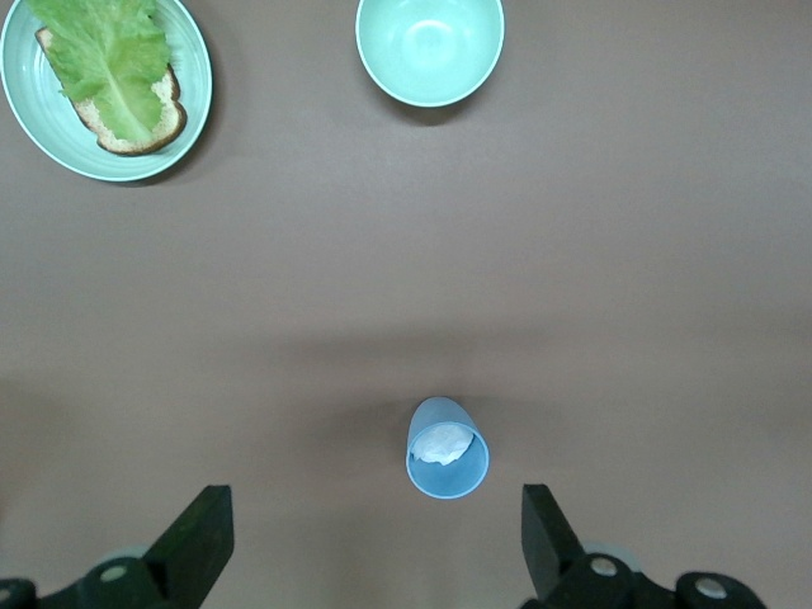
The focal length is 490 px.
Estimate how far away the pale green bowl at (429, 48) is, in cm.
46.5
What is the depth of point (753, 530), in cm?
60.3
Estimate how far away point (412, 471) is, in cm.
49.0
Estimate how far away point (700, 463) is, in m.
0.585
